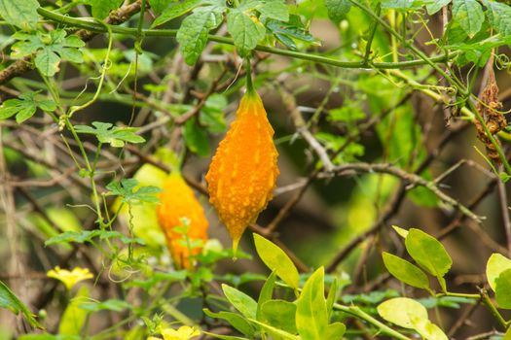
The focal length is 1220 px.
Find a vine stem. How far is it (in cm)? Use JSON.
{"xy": [227, 40], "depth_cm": 58.8}
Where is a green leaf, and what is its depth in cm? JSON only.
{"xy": [48, 49], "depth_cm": 57.4}
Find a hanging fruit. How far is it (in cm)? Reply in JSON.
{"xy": [244, 167], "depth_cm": 59.6}
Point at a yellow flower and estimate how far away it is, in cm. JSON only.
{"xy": [70, 276], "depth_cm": 77.3}
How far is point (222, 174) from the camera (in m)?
0.60
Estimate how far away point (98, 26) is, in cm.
60.0
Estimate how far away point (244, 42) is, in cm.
53.6
